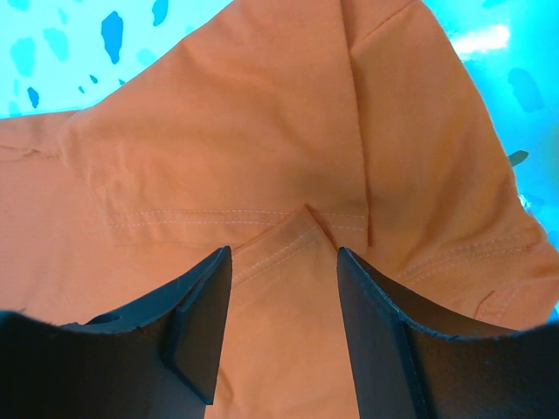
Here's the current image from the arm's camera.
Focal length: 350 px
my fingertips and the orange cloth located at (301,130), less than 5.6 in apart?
Yep
